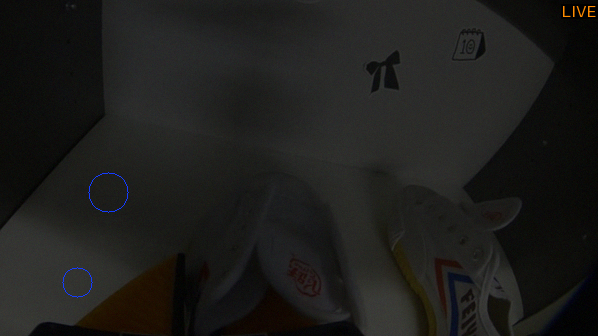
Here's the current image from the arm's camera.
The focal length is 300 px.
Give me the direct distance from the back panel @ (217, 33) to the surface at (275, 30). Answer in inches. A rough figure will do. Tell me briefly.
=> Looks like 2 inches.
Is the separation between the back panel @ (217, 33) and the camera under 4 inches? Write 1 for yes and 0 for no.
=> 0
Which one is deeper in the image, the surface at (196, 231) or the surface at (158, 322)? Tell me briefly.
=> The surface at (196, 231) is more distant.
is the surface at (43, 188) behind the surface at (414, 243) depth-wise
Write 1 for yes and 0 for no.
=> 0
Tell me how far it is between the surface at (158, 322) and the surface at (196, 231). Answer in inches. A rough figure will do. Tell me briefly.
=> Straight line: 4 inches.
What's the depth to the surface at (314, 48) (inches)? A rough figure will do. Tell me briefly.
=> 9 inches, roughly.
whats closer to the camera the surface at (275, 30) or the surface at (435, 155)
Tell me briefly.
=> The surface at (275, 30) is the nearer one.
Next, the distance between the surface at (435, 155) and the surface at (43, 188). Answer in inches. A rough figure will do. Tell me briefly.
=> Looks like 16 inches.
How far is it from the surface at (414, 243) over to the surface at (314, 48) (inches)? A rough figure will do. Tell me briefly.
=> I get 7 inches.
